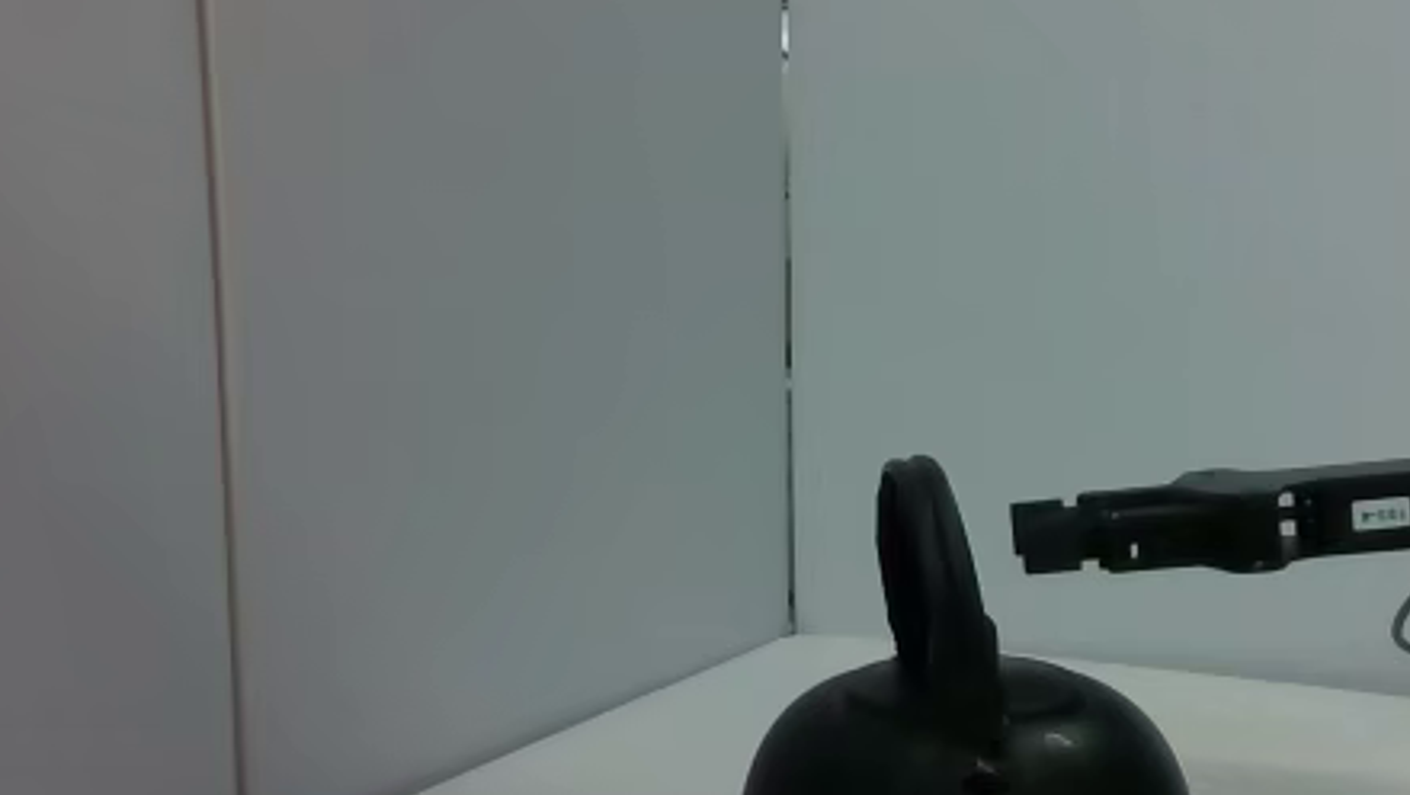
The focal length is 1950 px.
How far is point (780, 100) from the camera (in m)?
0.986
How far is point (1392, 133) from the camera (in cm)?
86.4
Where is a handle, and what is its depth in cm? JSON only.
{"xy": [946, 639], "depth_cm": 52.8}
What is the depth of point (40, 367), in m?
0.599
